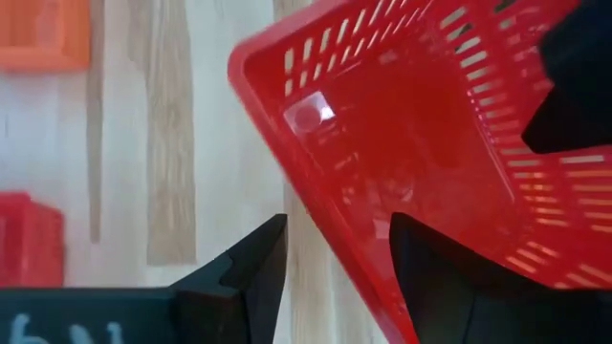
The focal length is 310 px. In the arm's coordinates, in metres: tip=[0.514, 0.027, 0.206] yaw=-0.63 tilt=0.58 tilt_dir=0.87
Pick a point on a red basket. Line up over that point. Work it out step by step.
Red basket: pixel (31, 221)
Going straight down, the gripper lands at: (310, 236)
Error right in the image ≈ -0.231 m
Error up in the image ≈ 0.008 m
Image right, in the arm's axes = (cos(yaw), sin(yaw)) = (cos(-0.63), sin(-0.63)) = (0.808, -0.589)
Image up, in the arm's axes = (-sin(yaw), cos(yaw)) = (0.589, 0.808)
Move = error right × image right + error up × image up = -0.231 × (0.808, -0.589) + 0.008 × (0.589, 0.808) = (-0.182, 0.143) m
Target = tip + move = (0.514, 0.027) + (-0.182, 0.143) = (0.332, 0.170) m
Length of the move = √((-0.182)² + 0.143²) = 0.231 m
Already lined up (within 0.02 m)? 0.231 ≥ 0.02, so no
